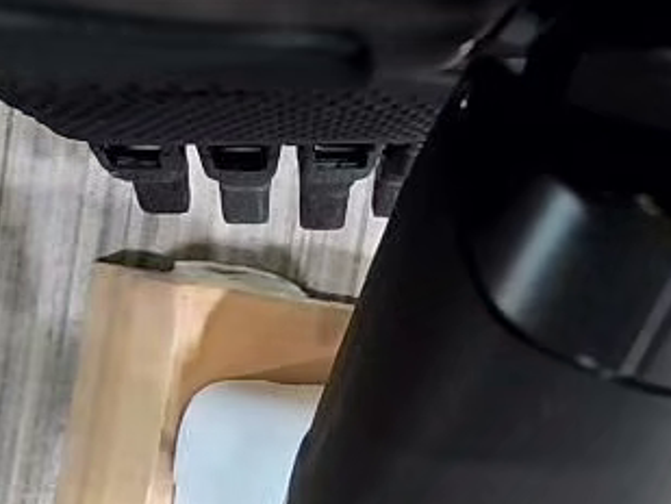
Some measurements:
Q1. Camera distance of the spot at (242, 292)?
Options: 48.8 cm | 33.7 cm | 70.9 cm | 23.2 cm
A1. 48.8 cm

Q2. Camera distance of the spot at (114, 281)?
Options: 55.0 cm | 31.2 cm
A2. 55.0 cm

Q3. Camera distance of the spot at (424, 183)?
Options: 13.0 cm | 3.1 cm | 6.3 cm
A3. 6.3 cm

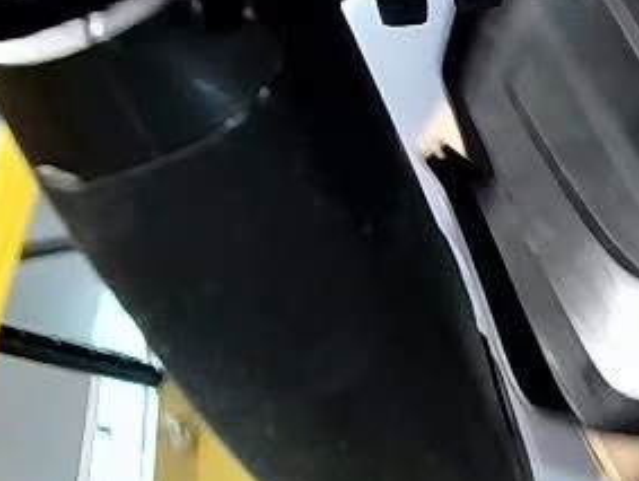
Q4. Camera distance of the spot at (405, 206)?
Options: 6.9 cm | 4.0 cm
A4. 6.9 cm

Q5. Camera distance of the spot at (513, 473)?
Options: 14.0 cm | 20.9 cm | 9.4 cm
A5. 9.4 cm

Q6. Camera distance of the spot at (199, 321)?
Options: 4.1 cm | 6.9 cm | 11.6 cm
A6. 6.9 cm

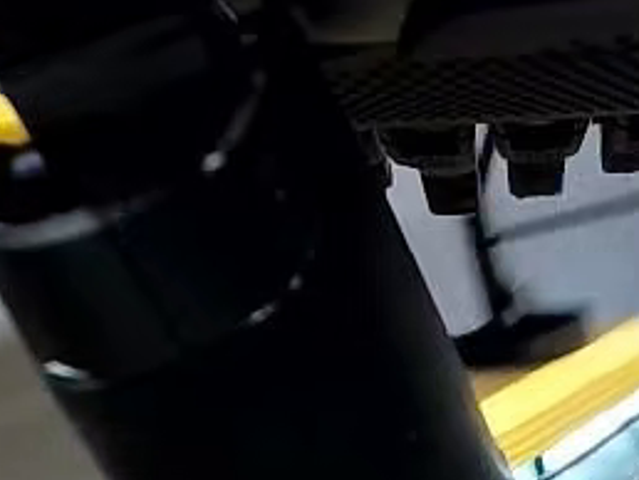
Q7. Camera distance of the spot at (504, 35)?
Options: 3.4 cm | 7.1 cm | 4.9 cm | 2.4 cm
A7. 7.1 cm

Q8. Camera distance of the spot at (516, 404)?
Options: 139.1 cm | 32.9 cm | 67.6 cm | 16.0 cm
A8. 67.6 cm

Q9. Camera distance of the spot at (454, 58)?
Options: 7.5 cm | 15.1 cm | 61.9 cm | 30.6 cm
A9. 7.5 cm

